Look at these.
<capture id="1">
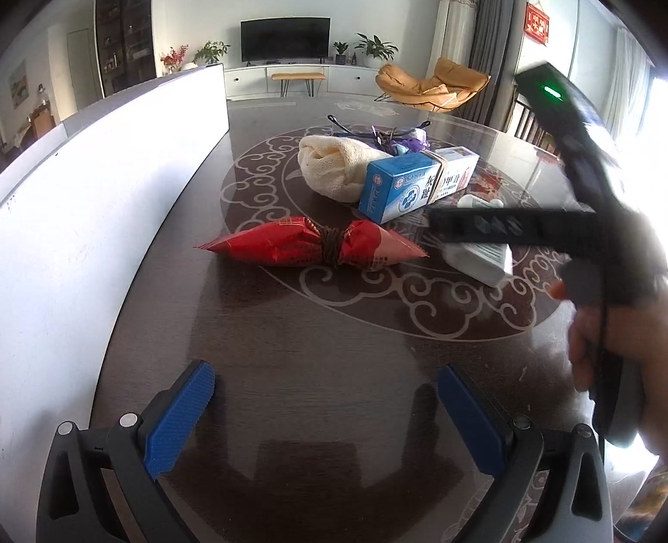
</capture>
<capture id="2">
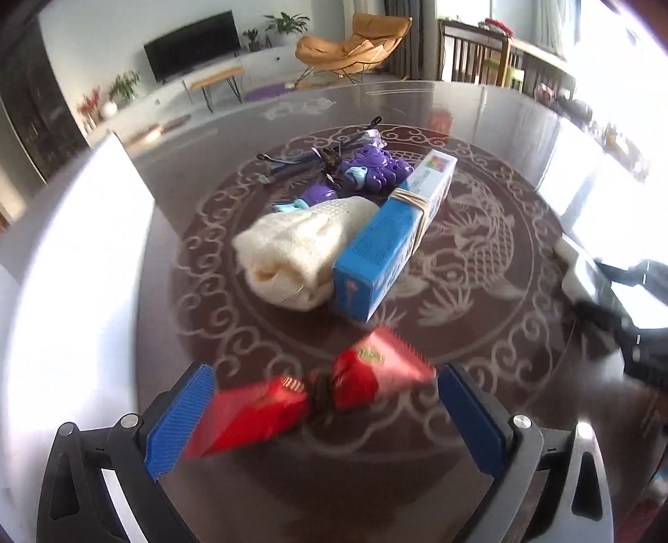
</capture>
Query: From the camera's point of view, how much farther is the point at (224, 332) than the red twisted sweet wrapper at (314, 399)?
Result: approx. 32 mm
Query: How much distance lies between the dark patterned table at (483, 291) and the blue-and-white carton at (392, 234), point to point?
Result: approx. 83 mm
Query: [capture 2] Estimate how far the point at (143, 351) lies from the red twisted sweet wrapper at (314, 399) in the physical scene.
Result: approx. 132 mm
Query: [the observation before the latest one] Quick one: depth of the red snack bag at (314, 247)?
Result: approx. 148 mm
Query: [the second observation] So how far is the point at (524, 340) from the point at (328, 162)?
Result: approx. 218 mm
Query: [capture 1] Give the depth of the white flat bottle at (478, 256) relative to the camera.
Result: approx. 150 mm
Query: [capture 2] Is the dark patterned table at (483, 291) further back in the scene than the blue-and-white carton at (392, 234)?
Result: yes
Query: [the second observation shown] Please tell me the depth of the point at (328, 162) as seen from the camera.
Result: approx. 235 mm
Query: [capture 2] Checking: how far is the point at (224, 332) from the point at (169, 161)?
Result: approx. 310 mm
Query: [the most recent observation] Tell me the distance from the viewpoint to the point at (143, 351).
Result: approx. 152 mm
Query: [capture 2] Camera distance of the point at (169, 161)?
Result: approx. 317 mm
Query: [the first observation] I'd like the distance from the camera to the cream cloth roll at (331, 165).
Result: approx. 165 mm
